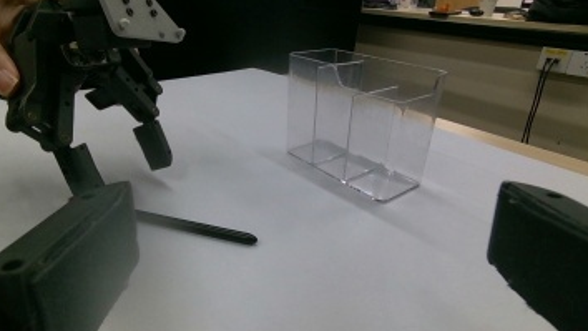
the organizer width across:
0.131 m.
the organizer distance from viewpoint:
0.276 m.
